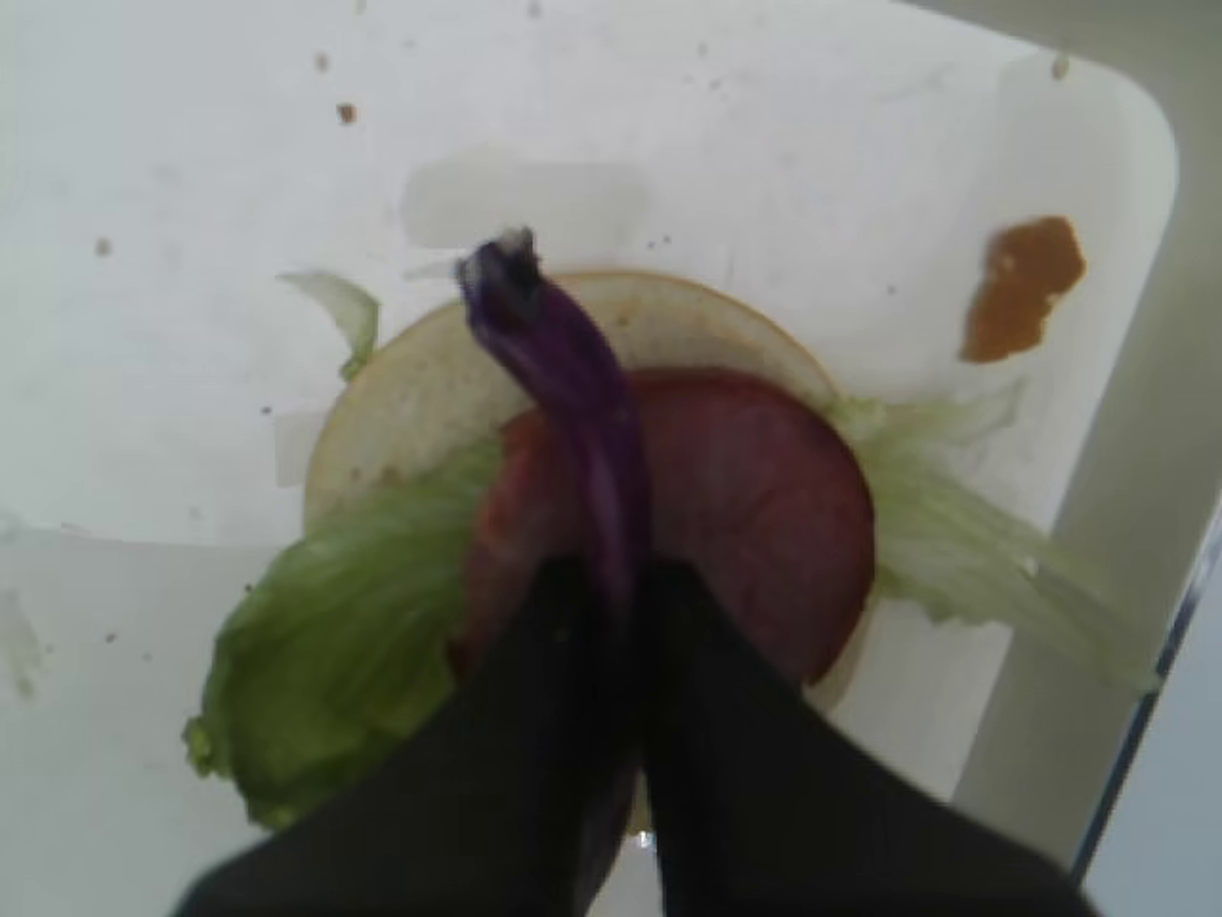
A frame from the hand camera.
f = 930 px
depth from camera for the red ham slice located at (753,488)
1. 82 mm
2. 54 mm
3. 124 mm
3.
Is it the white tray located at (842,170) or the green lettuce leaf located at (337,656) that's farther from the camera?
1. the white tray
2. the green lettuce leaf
1.
